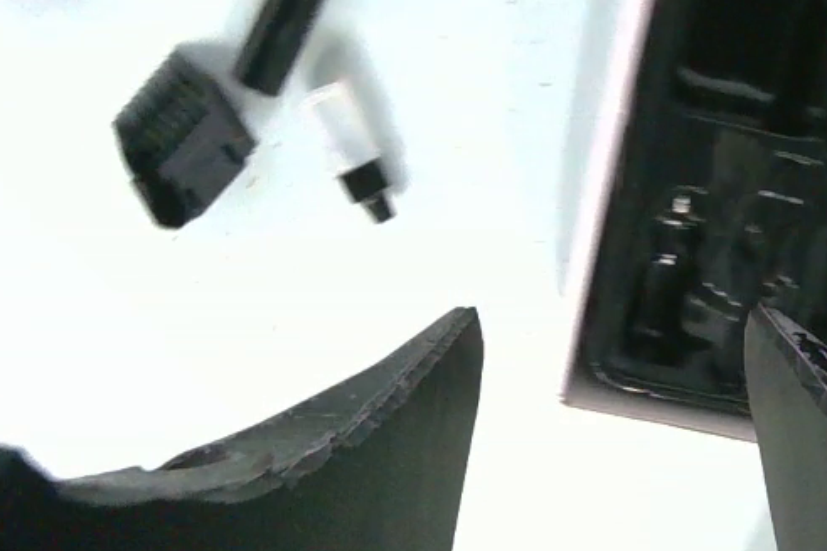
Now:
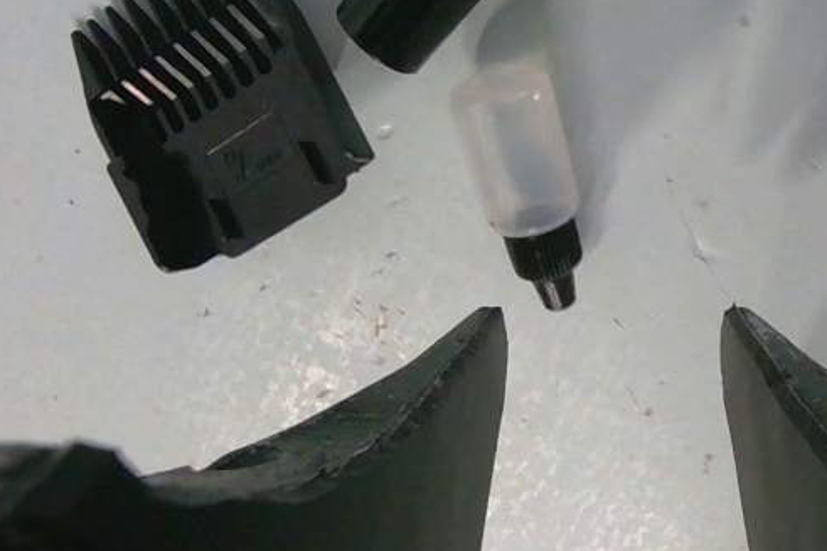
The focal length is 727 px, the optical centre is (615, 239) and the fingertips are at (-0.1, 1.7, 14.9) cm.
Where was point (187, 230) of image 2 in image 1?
[173, 207]
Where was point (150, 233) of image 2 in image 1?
[154, 210]
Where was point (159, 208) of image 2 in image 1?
[157, 196]
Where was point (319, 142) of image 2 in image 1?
[232, 143]
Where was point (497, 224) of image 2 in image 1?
[338, 174]
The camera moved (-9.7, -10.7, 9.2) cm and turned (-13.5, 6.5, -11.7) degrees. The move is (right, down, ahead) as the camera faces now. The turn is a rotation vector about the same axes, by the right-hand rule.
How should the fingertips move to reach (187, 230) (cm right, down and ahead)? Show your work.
Match in image 1: (173, 207)
Lens distortion: small
Corrected for the turn = (173, 207) rotated by (13.5, -6.5, 11.7) degrees = (58, -92)
Parallax in y = -92 - 230 = -322 px
Pixels from centre = -92 - 239 = -331 px
Depth = (focal length · move down - pixels from centre · move ahead) / parallax = (727 · (-10.7) - (-331) · 9.2) / (-322) = (-7778.9 - (-3045.2)) / (-322) = -4733.7 / (-322) = 14.7 cm
Right of the camera = (x - centre x) · depth / focal length = (187 - 615) · 14.7 / 727 = -8.7 cm
Down from the camera = (y - centre y) · depth / focal length = (230 - 239) · 14.7 / 727 = -0.2 cm
Offset = (right, down, depth) - fingertips = (-8.7, -0.2, 14.7) - (-0.1, 1.7, 14.9) = (-8.6, -1.9, -0.2) cm
Between the fingers? no
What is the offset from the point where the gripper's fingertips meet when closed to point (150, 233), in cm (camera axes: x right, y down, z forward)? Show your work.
Match in image 1: (154, 210)
Lens distortion: small
Corrected for the turn = (154, 210) rotated by (13.5, -6.5, 11.7) degrees = (34, -94)
Parallax in y = -94 - 233 = -327 px
Pixels from centre = -94 - 239 = -333 px
Depth = (focal length · move down - pixels from centre · move ahead) / parallax = (727 · (-10.7) - (-333) · 9.2) / (-327) = (-7778.9 - (-3063.6)) / (-327) = -4715.3 / (-327) = 14.4 cm
Right of the camera = (x - centre x) · depth / focal length = (150 - 615) · 14.4 / 727 = -9.2 cm
Down from the camera = (y - centre y) · depth / focal length = (233 - 239) · 14.4 / 727 = -0.1 cm
Offset = (right, down, depth) - fingertips = (-9.2, -0.1, 14.4) - (-0.1, 1.7, 14.9) = (-9.1, -1.8, -0.5) cm
Between the fingers? no
